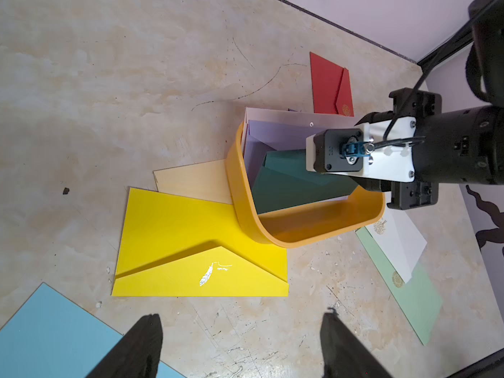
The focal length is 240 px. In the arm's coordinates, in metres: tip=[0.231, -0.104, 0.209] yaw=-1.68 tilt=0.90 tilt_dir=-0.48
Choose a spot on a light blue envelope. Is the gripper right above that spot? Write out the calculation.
Light blue envelope: pixel (36, 359)
Where the gripper would land: (161, 301)
Gap right in the image ≈ -0.103 m
Gap up in the image ≈ -0.041 m
Image right, in the arm's axes = (cos(yaw), sin(yaw)) = (cos(-1.68), sin(-1.68)) = (-0.109, -0.994)
Image up, in the arm's axes = (-sin(yaw), cos(yaw)) = (0.994, -0.109)
Move = gap right × image right + gap up × image up = -0.103 × (-0.109, -0.994) + (-0.041) × (0.994, -0.109) = (-0.030, 0.107) m
New position = tip + move = (0.231, -0.104) + (-0.030, 0.107) = (0.201, 0.003) m
Length of the move = √((-0.030)² + 0.107²) = 0.111 m
Lined up (within 0.02 m)? 0.111 ≥ 0.02, so no
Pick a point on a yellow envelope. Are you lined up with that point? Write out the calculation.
Yellow envelope: pixel (186, 239)
Where the gripper would land: (161, 301)
Gap right in the image ≈ 0.023 m
Gap up in the image ≈ 0.065 m
Image right, in the arm's axes = (cos(yaw), sin(yaw)) = (cos(-1.68), sin(-1.68)) = (-0.109, -0.994)
Image up, in the arm's axes = (-sin(yaw), cos(yaw)) = (0.994, -0.109)
Move = gap right × image right + gap up × image up = 0.023 × (-0.109, -0.994) + 0.065 × (0.994, -0.109) = (0.062, -0.030) m
New position = tip + move = (0.231, -0.104) + (0.062, -0.030) = (0.293, -0.134) m
Length of the move = √(0.062² + (-0.030)²) = 0.069 m
Lined up (within 0.02 m)? 0.069 ≥ 0.02, so no
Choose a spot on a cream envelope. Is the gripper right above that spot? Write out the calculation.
Cream envelope: pixel (193, 180)
Where the gripper would land: (161, 301)
Gap right in the image ≈ 0.028 m
Gap up in the image ≈ 0.139 m
Image right, in the arm's axes = (cos(yaw), sin(yaw)) = (cos(-1.68), sin(-1.68)) = (-0.109, -0.994)
Image up, in the arm's axes = (-sin(yaw), cos(yaw)) = (0.994, -0.109)
Move = gap right × image right + gap up × image up = 0.028 × (-0.109, -0.994) + 0.139 × (0.994, -0.109) = (0.135, -0.043) m
New position = tip + move = (0.231, -0.104) + (0.135, -0.043) = (0.366, -0.147) m
Length of the move = √(0.135² + (-0.043)²) = 0.142 m
Lined up (within 0.02 m)? 0.142 ≥ 0.02, so no
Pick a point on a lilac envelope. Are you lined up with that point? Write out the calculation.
Lilac envelope: pixel (280, 134)
Where the gripper would land: (161, 301)
Gap right in the image ≈ 0.118 m
Gap up in the image ≈ 0.184 m
Image right, in the arm's axes = (cos(yaw), sin(yaw)) = (cos(-1.68), sin(-1.68)) = (-0.109, -0.994)
Image up, in the arm's axes = (-sin(yaw), cos(yaw)) = (0.994, -0.109)
Move = gap right × image right + gap up × image up = 0.118 × (-0.109, -0.994) + 0.184 × (0.994, -0.109) = (0.170, -0.137) m
New position = tip + move = (0.231, -0.104) + (0.170, -0.137) = (0.401, -0.241) m
Length of the move = √(0.170² + (-0.137)²) = 0.218 m
Lined up (within 0.02 m)? 0.218 ≥ 0.02, so no
